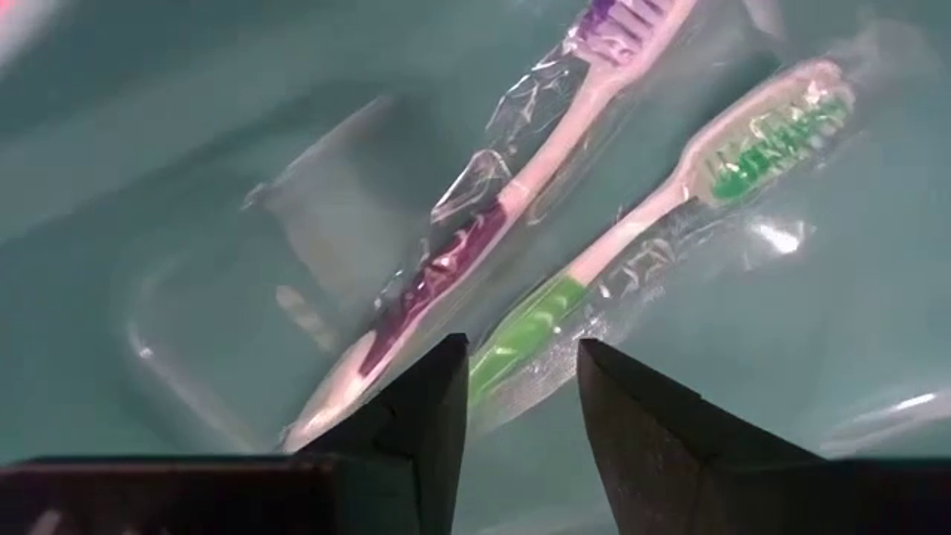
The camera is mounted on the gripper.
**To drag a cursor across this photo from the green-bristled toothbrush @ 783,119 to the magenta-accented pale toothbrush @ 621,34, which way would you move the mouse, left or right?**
Left.

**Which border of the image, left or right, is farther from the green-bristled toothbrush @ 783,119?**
Left.

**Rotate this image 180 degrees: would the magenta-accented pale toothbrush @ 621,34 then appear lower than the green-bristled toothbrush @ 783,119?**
Yes.

